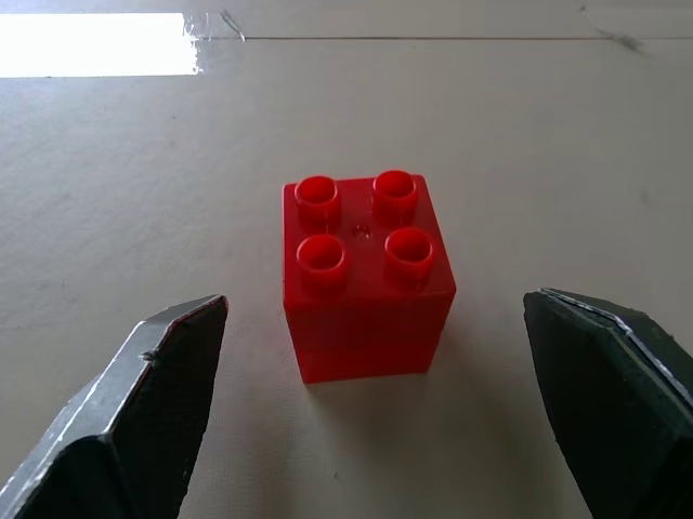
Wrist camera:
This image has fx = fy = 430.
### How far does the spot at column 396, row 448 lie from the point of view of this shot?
About 10 cm.

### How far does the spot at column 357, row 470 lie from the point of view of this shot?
About 9 cm.

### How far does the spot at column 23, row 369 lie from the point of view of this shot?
About 11 cm.

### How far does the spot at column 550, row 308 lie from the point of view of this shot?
About 9 cm.

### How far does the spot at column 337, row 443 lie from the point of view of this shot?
About 10 cm.

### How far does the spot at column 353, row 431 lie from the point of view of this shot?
About 10 cm.

